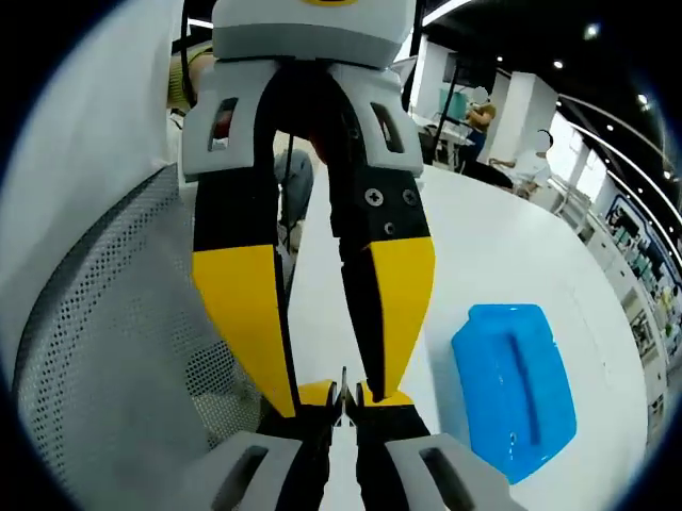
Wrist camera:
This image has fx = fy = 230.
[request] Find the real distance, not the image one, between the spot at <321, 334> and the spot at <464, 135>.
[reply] 236.9 cm.
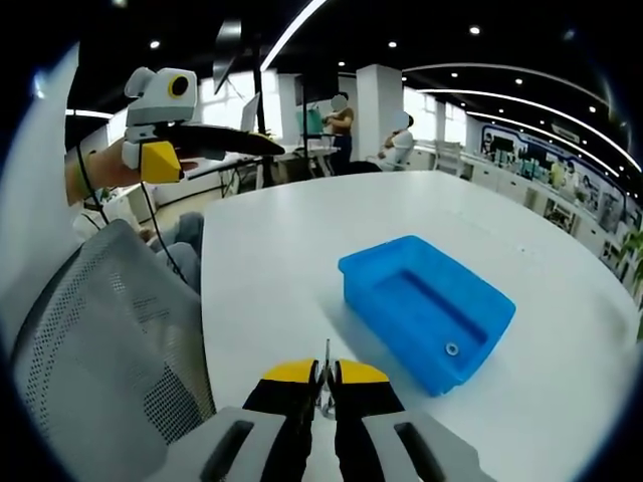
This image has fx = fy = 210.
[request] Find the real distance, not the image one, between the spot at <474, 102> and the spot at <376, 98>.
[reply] 328.8 cm.
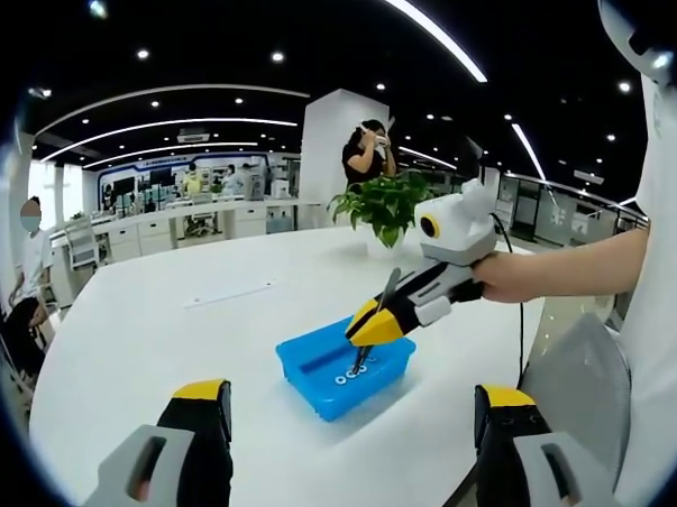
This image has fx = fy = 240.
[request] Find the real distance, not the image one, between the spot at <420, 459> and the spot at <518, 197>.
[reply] 595.5 cm.
